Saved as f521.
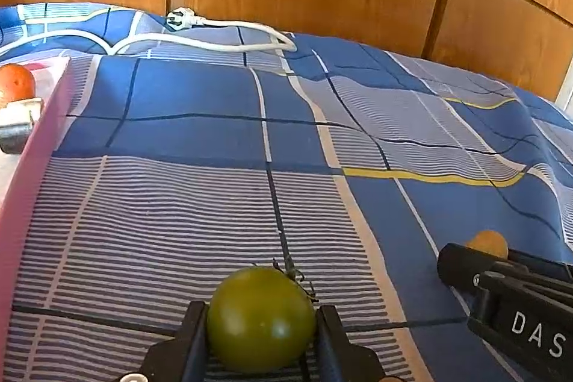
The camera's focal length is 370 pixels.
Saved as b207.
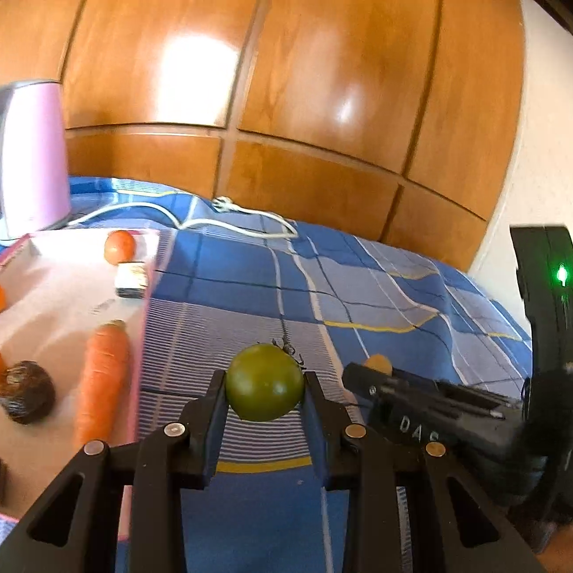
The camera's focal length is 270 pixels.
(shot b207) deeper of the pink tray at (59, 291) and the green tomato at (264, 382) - The pink tray.
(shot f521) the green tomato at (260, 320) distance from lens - 10.2 cm.
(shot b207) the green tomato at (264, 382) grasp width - 3.3 cm.
